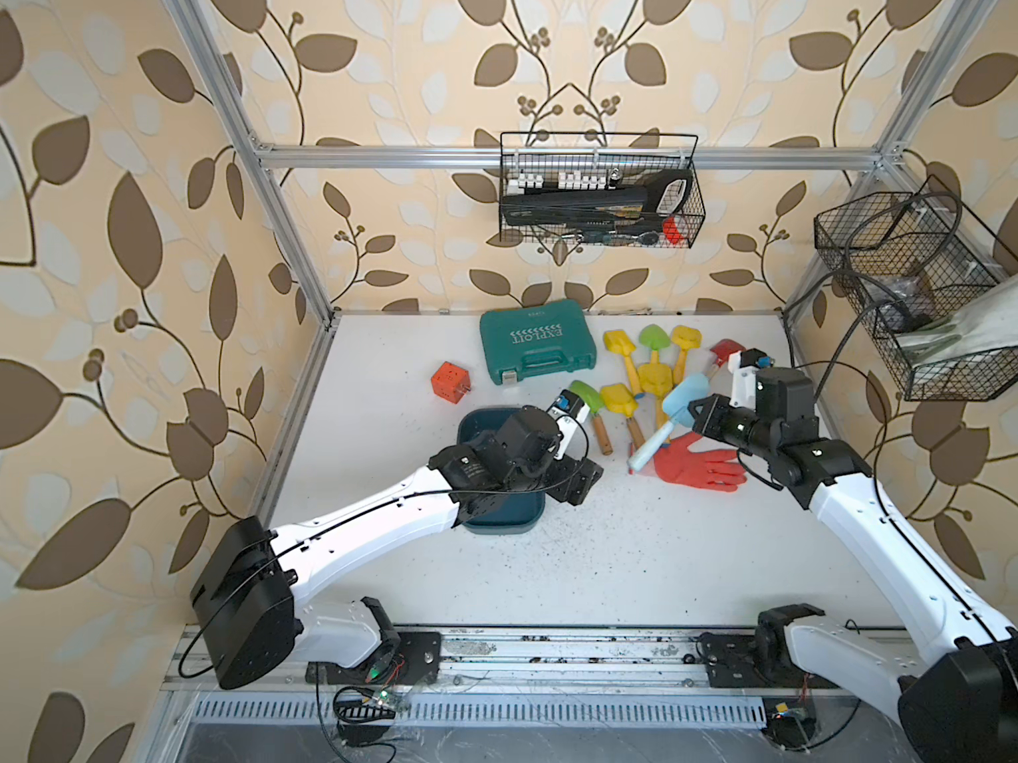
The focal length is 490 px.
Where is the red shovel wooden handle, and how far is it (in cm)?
(724, 347), 114.1 cm
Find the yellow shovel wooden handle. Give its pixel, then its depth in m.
(686, 339), 1.155 m
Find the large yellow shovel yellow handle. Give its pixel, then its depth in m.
(655, 380), 1.053 m
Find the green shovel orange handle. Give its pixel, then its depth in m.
(652, 337), 1.172 m
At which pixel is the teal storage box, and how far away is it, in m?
(520, 512), 0.837 m
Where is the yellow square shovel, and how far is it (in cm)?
(618, 400), 102.6 cm
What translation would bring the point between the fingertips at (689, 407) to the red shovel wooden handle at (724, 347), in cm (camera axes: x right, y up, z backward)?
18.7, 10.8, -32.2
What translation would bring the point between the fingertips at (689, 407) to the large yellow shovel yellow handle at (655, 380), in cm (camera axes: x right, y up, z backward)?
0.4, 3.6, -23.4
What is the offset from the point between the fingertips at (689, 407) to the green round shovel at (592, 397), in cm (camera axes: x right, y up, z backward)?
-13.2, 0.0, -23.2
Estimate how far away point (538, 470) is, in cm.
61.4
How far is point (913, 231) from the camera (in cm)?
83.3
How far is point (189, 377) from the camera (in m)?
0.798
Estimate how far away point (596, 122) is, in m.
0.900
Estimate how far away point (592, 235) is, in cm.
88.8
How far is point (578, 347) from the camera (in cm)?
110.9
